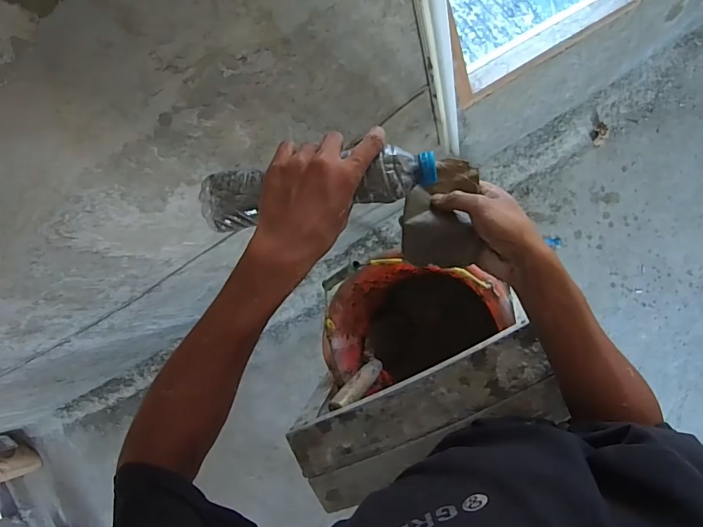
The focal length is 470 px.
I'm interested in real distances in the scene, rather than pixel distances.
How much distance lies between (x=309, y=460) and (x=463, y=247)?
1.050 feet

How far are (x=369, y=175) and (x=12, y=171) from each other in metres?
0.66

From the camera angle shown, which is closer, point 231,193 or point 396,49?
point 231,193

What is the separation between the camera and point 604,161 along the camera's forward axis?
2.06 metres

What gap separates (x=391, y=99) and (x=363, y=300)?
0.60m

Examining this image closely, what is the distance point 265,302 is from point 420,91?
3.047 ft

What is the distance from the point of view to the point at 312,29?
74.1cm

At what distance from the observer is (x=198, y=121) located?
83.7cm

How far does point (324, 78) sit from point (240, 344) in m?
0.69

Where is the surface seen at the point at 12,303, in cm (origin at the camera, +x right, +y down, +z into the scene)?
(-95.5, 14.8, 107.7)

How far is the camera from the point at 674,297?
195.5 cm

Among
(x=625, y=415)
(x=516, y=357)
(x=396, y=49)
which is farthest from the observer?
(x=396, y=49)

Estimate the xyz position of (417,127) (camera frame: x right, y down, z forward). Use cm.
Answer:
(19.7, -40.1, 134.7)

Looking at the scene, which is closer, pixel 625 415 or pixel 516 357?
pixel 625 415

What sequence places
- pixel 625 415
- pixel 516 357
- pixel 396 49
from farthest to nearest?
pixel 396 49, pixel 516 357, pixel 625 415

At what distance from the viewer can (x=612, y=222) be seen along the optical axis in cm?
205.9

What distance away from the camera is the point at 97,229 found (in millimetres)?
992

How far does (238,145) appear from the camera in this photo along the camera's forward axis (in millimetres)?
985

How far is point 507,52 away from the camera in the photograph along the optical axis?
130.0cm

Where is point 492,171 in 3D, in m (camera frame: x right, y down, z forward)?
(0.698, -0.446, 2.224)

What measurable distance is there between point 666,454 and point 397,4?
2.700ft

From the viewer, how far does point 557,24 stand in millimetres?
1227

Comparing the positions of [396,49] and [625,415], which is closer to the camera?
[625,415]
